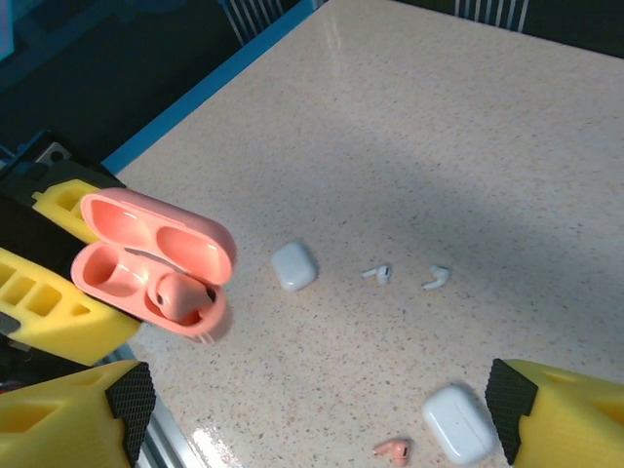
How far does the loose pink earbud sit to either side of the jaws?
A. 6.8 cm right
B. 6.8 cm left
A
How far does the closed white case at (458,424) sit to either side of the jaws?
A. 12.1 cm left
B. 12.1 cm right
B
In the gripper's own coordinates, how far up or down is the closed white case from its approach axis?
A. 21.2 cm down
B. 21.2 cm up
A
